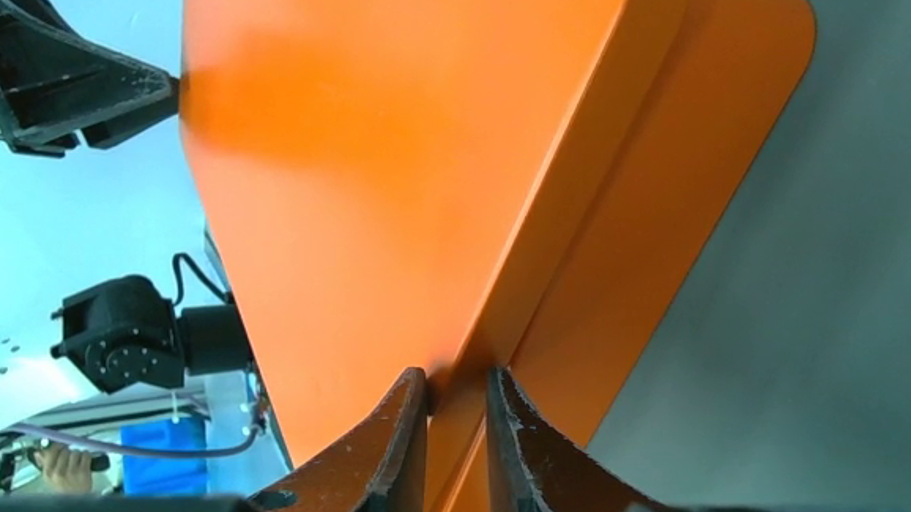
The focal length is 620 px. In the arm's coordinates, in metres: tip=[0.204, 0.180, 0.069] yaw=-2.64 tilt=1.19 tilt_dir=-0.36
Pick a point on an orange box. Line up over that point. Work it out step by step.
Orange box: pixel (476, 133)
Where the gripper would land: (549, 368)
Offset right in the picture ≈ 0.012 m (measured parallel to the ground, though from here the point appears left of the landing spot)
Offset up in the picture ≈ 0.057 m
Picture right, in the arm's axes = (cos(yaw), sin(yaw)) = (cos(-2.64), sin(-2.64)) = (-0.877, -0.481)
Picture up, in the arm's axes = (-sin(yaw), cos(yaw)) = (0.481, -0.877)
Move = offset right × picture right + offset up × picture up = 0.012 × (-0.877, -0.481) + 0.057 × (0.481, -0.877) = (0.017, -0.056) m
Goal = tip + move = (0.204, 0.180) + (0.017, -0.056) = (0.221, 0.124) m
Distance to move = √(0.017² + (-0.056)²) = 0.059 m
Lined up to begin with (within 0.02 m)? 0.059 ≥ 0.02, so no
